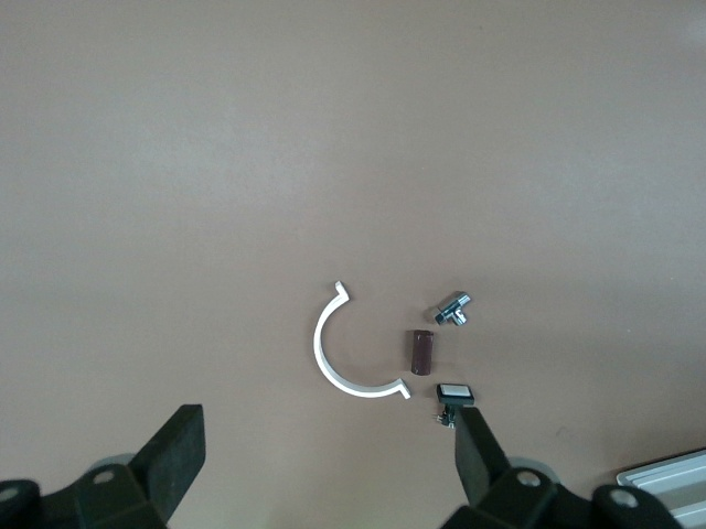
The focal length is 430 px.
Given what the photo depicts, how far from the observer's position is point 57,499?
104mm

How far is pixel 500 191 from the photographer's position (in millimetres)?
610

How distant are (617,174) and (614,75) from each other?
13.5cm

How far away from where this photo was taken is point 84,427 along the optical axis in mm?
668

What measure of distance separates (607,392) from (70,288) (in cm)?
83.0

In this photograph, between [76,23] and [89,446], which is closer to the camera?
[76,23]

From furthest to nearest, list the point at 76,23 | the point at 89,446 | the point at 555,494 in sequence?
the point at 89,446 → the point at 76,23 → the point at 555,494

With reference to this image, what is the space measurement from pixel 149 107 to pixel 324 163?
260mm

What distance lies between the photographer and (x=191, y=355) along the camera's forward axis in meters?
0.65

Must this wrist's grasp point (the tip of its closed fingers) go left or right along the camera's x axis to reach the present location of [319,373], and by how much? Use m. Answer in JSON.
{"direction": "left", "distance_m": 0.046}

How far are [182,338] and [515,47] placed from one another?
63.6 cm

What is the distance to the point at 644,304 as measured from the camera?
0.63 metres

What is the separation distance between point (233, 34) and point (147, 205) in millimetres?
270

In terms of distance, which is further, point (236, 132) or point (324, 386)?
point (324, 386)

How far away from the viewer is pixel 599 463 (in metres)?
0.66

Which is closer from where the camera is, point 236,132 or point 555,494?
point 555,494

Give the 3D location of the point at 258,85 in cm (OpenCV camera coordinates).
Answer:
(-13.7, -25.7, 59.4)

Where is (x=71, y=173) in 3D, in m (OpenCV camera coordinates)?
(-0.414, -0.139, 0.614)

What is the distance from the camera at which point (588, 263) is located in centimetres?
62.2

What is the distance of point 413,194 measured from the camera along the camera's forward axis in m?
0.61

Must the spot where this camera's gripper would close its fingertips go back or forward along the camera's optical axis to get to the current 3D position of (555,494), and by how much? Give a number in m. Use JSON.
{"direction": "back", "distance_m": 0.064}

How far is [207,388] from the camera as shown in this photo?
0.66 meters

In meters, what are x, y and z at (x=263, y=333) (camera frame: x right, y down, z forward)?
(-0.140, 0.096, 0.643)

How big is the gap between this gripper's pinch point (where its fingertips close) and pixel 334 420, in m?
0.53

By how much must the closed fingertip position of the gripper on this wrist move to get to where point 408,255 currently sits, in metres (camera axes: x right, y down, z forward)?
(0.086, -0.083, 0.460)

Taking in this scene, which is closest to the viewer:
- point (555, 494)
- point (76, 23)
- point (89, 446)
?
point (555, 494)

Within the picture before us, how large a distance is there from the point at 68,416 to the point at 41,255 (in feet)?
0.84
